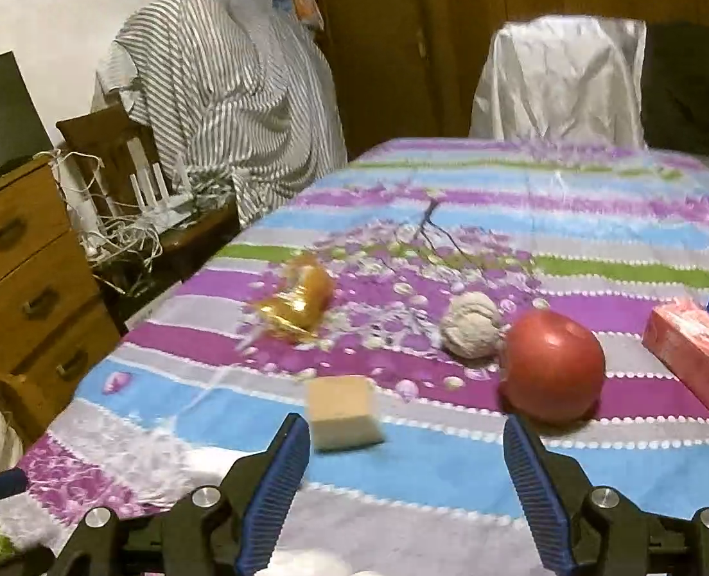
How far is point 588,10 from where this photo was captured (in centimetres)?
123.3

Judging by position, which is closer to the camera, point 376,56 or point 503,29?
point 503,29

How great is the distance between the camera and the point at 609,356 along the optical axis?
0.254 metres

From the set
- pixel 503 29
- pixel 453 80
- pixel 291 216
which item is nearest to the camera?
pixel 291 216

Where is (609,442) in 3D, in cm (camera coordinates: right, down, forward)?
(15.3, 9.3, 18.9)

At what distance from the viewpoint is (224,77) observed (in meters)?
1.250

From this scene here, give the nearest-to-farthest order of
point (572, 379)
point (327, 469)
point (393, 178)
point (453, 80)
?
point (572, 379) < point (327, 469) < point (393, 178) < point (453, 80)

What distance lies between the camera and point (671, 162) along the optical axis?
68.4 centimetres

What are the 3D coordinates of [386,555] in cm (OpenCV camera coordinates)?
(1.2, 13.1, 16.2)

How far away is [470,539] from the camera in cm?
16.1

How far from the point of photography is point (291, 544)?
0.174m

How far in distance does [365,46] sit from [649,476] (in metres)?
2.581

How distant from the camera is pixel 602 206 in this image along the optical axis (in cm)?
50.0

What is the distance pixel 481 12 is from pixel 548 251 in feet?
5.500

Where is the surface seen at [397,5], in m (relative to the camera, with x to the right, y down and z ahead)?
(0.194, -1.738, 1.953)

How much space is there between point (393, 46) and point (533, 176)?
193.4cm

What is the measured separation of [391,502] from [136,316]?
1.010m

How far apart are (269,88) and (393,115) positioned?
3.467 feet

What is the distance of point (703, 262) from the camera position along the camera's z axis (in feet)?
1.074

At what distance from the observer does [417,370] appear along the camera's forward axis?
28.3 cm

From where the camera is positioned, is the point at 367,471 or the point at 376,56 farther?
the point at 376,56

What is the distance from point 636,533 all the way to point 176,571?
3.38 inches

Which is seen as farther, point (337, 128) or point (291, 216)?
point (337, 128)
